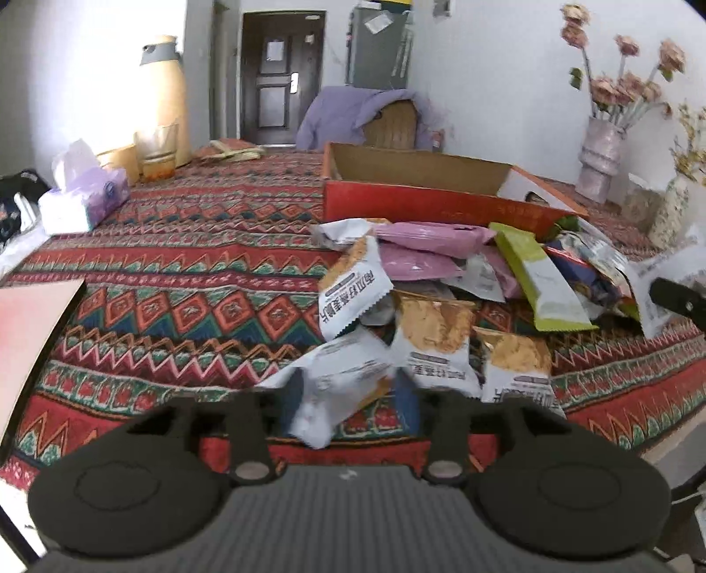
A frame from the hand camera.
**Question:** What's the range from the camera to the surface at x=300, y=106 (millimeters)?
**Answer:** 4167 mm

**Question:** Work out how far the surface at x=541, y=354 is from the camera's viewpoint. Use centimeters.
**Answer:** 18.6 cm

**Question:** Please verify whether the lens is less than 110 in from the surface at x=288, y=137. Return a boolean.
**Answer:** false

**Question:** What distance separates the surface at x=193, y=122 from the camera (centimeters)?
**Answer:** 248.0 cm

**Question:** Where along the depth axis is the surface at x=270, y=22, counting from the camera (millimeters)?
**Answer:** 3349 mm

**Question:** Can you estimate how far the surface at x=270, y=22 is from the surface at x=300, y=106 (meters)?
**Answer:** 1.435 m

